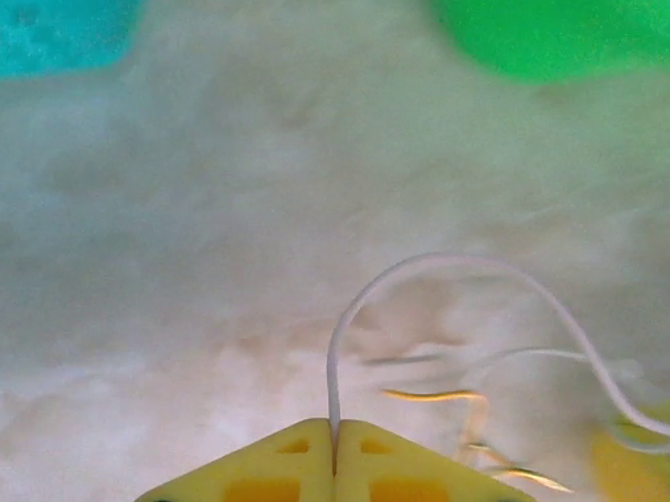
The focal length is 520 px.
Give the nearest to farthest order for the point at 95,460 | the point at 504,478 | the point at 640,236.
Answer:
the point at 95,460, the point at 504,478, the point at 640,236

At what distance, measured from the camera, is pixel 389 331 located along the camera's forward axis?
0.583 feet

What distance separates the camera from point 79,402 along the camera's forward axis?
15.5cm

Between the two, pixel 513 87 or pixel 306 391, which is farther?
pixel 513 87

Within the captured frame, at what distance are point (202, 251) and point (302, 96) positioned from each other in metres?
0.063

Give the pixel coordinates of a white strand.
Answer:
(445,261)

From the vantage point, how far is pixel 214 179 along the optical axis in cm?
17.0

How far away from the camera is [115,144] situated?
6.46 inches

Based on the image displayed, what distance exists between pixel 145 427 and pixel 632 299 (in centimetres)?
18.2

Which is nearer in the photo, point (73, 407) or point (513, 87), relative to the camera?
point (73, 407)

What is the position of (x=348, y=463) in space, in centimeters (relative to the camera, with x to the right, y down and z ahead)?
(0.2, 3.1, 7.4)

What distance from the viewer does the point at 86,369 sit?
0.512 feet

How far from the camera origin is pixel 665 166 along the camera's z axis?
20.9 centimetres

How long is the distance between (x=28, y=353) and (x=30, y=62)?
0.090 m

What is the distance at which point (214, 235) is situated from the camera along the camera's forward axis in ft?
0.551

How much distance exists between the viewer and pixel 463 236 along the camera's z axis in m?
0.187

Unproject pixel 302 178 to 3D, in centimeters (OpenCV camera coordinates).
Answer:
(-1.1, -2.4, 17.6)
